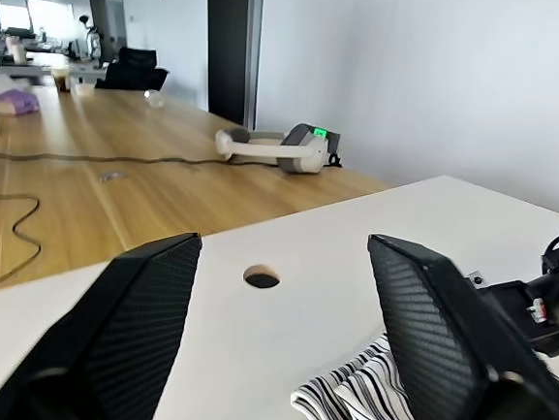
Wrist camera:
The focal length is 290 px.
the headset at <282, 148> to the shirt at <354, 401> straight line: 60.7 centimetres
nearest to cam (the headset at <282, 148>|the shirt at <354, 401>): The shirt
excess range of the spot at <357, 369> relative to the spot at <166, 246>: 17.7 centimetres
nearest pick (the spot at <193, 153>, the spot at <122, 299>): The spot at <122, 299>
estimated 3D distance, the spot at <357, 369> to the spot at <169, 151>: 73.2 centimetres
measured distance the spot at <193, 153> to the spot at <166, 246>: 79.5 centimetres
